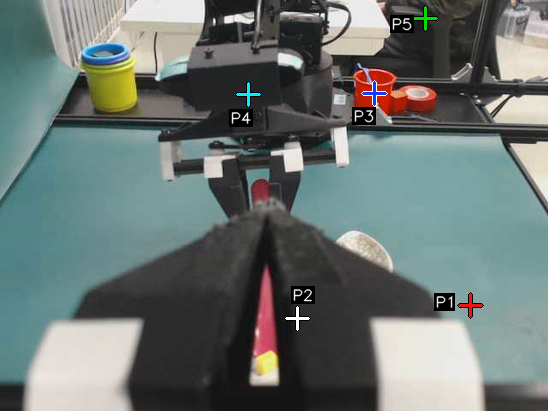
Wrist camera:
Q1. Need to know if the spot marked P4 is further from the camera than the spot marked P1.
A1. no

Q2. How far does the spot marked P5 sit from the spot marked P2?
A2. It's about 156.7 cm.

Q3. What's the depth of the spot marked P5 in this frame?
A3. It's about 147.7 cm away.

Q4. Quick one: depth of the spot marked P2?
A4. Maybe 6.2 cm.

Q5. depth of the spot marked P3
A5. Looks like 79.3 cm.

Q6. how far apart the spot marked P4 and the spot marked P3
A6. 49.4 cm or so.

